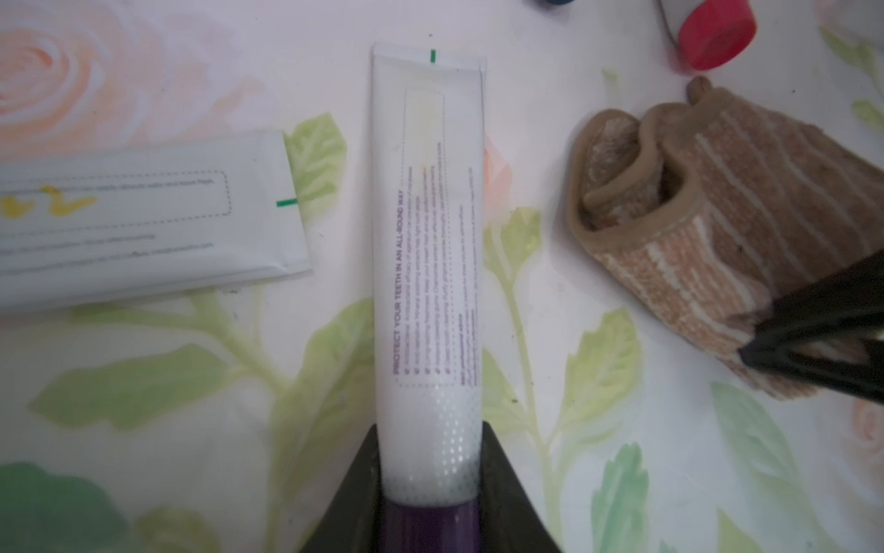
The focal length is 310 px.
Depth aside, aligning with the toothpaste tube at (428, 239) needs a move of 0.002 m to the left and 0.051 m up.
